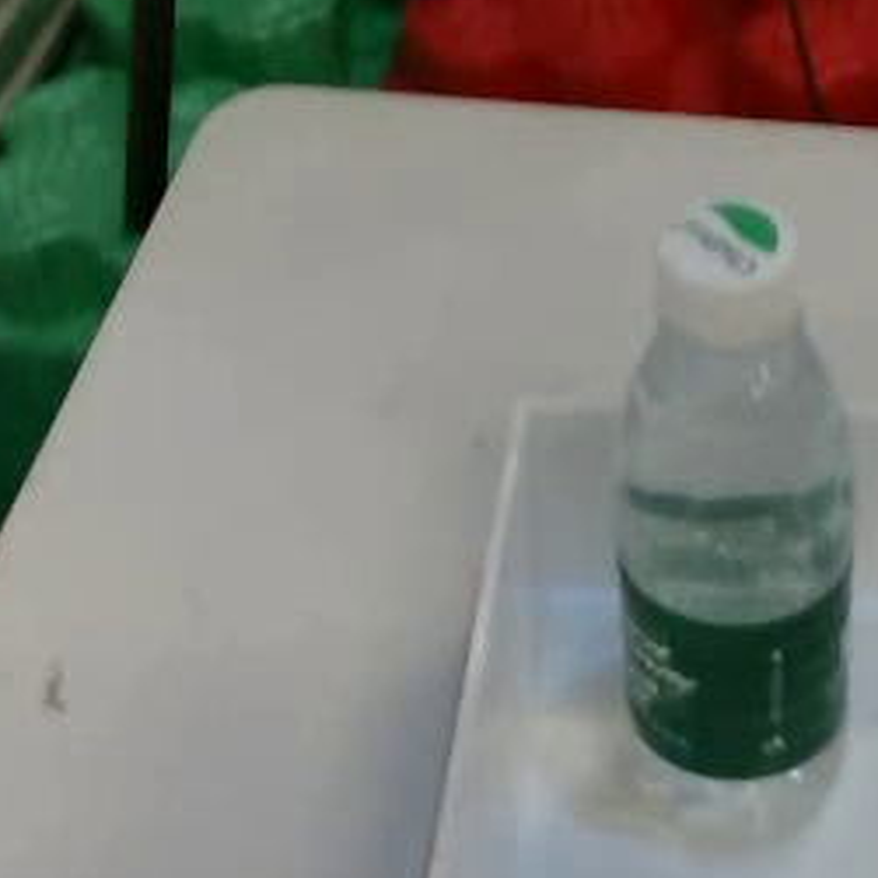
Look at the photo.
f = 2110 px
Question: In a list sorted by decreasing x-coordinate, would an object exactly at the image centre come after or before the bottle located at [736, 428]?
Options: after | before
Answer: after

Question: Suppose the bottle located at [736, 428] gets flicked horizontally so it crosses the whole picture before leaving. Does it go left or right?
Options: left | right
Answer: left

